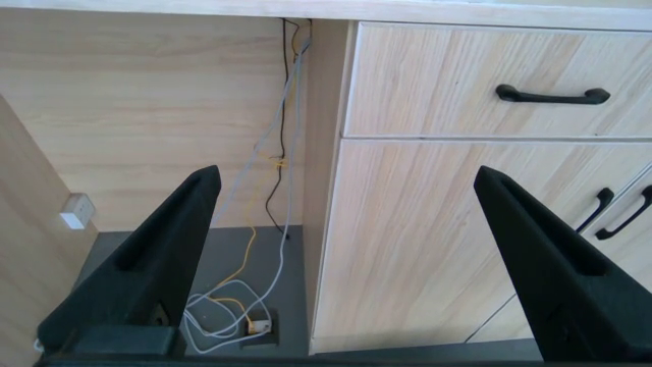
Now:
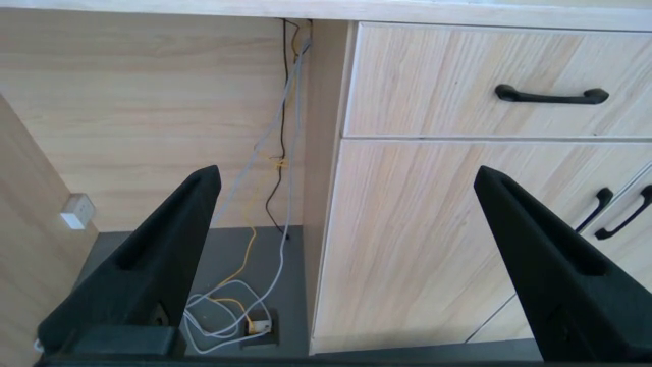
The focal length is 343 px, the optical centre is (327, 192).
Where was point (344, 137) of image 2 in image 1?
[344, 137]
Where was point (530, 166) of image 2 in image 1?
[530, 166]
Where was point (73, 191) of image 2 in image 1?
[73, 190]
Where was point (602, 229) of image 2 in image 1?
[603, 230]
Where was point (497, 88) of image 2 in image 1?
[498, 88]
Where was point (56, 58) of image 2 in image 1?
[55, 58]
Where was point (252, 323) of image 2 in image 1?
[251, 323]
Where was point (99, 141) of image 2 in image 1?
[98, 140]
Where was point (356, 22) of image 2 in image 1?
[356, 22]
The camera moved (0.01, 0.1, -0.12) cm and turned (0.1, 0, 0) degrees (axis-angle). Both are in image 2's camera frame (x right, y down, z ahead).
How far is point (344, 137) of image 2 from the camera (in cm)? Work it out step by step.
Same point in image 1: (344, 137)
Lens distortion: small
Corrected for the turn = (344, 137) rotated by (-0.1, 0, 0) degrees = (344, 138)
Disparity in y = 138 − 137 = 1 px, too small to triangulate
Depth ≈ 37.5 cm
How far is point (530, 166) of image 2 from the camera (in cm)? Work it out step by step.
Same point in image 1: (530, 166)
Lens distortion: small
Corrected for the turn = (530, 166) rotated by (-0.1, 0, 0) degrees = (530, 167)
Disparity in y = 167 − 166 = 1 px, too small to triangulate
Depth ≈ 43.2 cm
